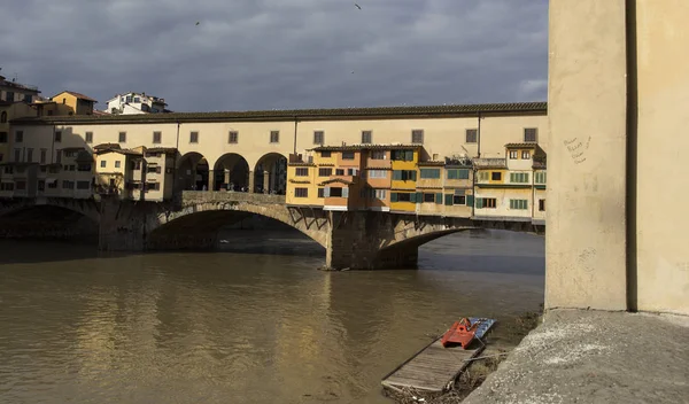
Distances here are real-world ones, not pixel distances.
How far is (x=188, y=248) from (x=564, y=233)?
4152 cm

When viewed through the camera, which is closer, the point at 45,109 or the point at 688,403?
the point at 688,403

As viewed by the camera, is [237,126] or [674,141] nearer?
[674,141]

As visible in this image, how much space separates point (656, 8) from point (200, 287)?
983 inches

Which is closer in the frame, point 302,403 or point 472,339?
point 302,403

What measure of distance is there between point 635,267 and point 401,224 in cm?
2505

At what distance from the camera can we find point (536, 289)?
28.8m

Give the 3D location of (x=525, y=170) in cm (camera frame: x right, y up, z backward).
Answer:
(987, 172, -2789)

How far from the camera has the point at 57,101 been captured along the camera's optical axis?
54.0 meters

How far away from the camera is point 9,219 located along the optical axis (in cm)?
4881

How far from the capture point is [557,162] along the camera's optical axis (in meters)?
8.30

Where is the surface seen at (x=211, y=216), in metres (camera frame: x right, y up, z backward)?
(-10.93, -1.18, -42.12)

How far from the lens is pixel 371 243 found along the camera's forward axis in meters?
33.9

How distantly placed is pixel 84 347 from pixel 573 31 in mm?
16268

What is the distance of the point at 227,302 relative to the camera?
24172 millimetres

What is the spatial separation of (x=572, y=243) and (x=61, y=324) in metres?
18.4

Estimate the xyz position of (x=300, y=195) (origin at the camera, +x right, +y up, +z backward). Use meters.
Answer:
(-3.03, 0.43, -35.00)

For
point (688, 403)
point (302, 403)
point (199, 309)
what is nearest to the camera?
point (688, 403)

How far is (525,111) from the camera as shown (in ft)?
96.5

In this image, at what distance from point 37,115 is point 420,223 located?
4104 centimetres

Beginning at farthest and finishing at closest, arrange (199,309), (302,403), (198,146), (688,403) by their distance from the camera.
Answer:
(198,146) > (199,309) > (302,403) > (688,403)

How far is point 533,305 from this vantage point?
80.2ft

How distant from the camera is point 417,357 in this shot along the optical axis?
14125 mm
